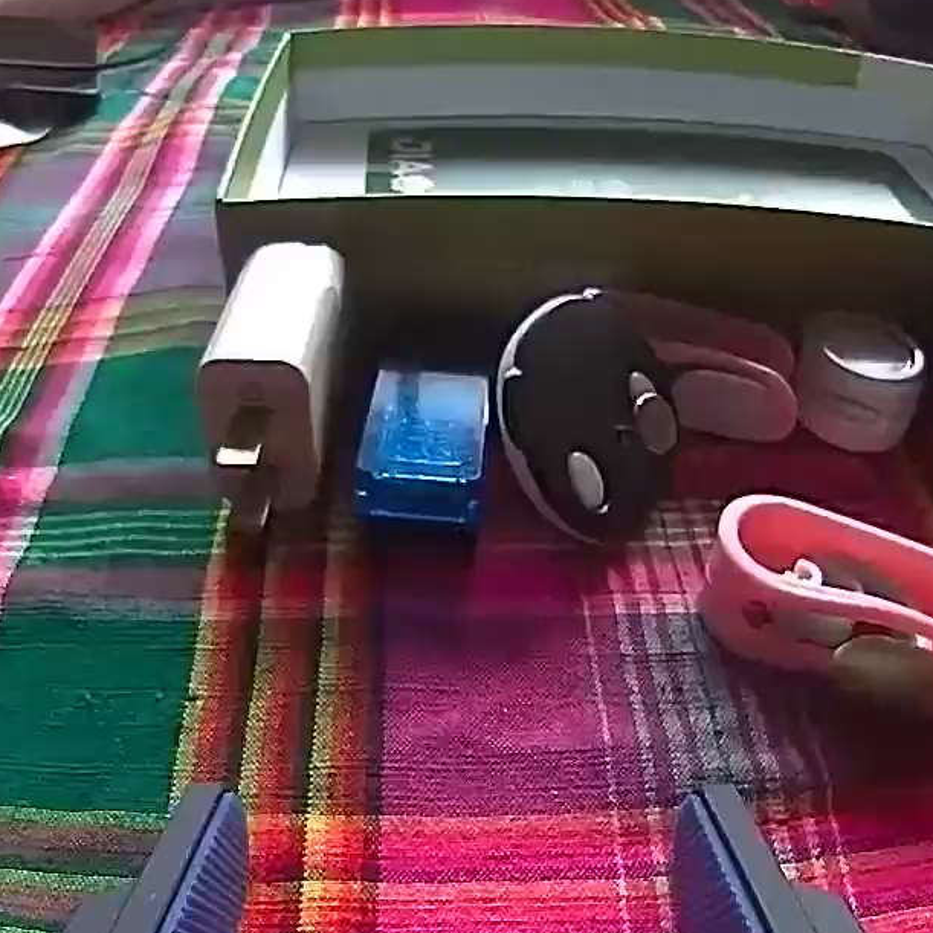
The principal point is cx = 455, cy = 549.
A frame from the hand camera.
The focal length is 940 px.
Q: Find the phone in the camera frame (x right, y up, z backward) and report its coordinates in cm.
A: [-17.9, 19.8, -30.5]
Q: Provide the 3D position vector of the pink clip in the camera's frame, axes x right, y up, z backward, in cm.
A: [5.7, -0.6, -13.2]
Q: Give the white jar's coordinates in the camera frame, in cm, with axes x right, y up, z backward.
A: [8.0, 3.7, -17.2]
Q: Tell me the coordinates of the white charger in the camera's frame of reference, where the axes are x right, y up, z backward, in cm.
A: [-2.9, 2.9, -14.8]
